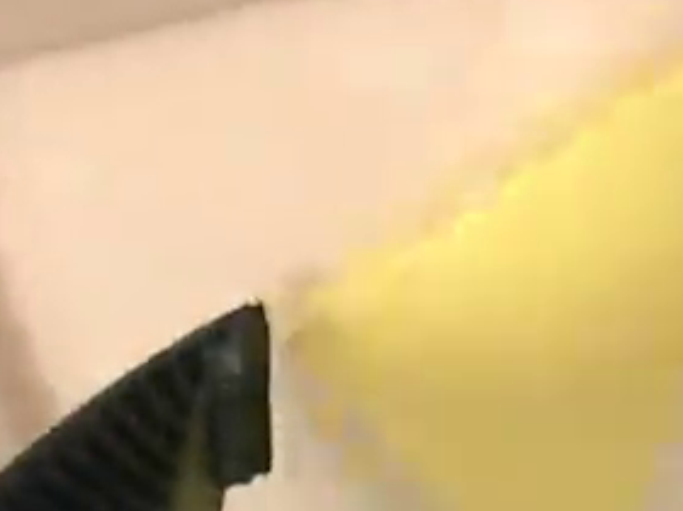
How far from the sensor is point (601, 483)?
0.142 meters

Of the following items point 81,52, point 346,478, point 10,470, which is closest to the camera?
point 10,470

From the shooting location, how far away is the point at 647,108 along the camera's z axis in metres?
0.118

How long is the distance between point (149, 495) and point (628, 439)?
0.067 m

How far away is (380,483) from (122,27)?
7.2cm

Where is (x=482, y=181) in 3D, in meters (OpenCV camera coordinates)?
(0.016, -0.009, 0.126)

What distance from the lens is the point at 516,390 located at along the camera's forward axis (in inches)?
5.30

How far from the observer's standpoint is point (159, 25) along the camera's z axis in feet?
0.387

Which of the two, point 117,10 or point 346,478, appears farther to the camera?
point 346,478

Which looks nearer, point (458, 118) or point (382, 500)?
point (458, 118)

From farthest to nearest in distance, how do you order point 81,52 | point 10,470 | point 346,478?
point 346,478 > point 81,52 > point 10,470

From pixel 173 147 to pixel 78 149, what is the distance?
1.1 cm

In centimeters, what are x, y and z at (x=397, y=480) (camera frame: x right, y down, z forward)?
(0.8, 3.0, 15.1)

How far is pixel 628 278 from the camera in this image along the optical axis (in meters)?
0.128

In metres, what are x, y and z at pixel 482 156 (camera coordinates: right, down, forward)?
(0.017, -0.012, 0.128)

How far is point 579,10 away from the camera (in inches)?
4.72

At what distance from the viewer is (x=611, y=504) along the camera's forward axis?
5.65 inches

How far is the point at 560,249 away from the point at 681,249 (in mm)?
14

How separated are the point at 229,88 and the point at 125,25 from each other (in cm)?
1.4

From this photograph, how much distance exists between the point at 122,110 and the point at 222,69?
0.012 m

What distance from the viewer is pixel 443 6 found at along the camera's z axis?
0.119 m

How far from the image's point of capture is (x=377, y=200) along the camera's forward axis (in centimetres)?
13.0

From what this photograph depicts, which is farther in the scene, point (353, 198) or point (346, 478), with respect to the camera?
point (346, 478)
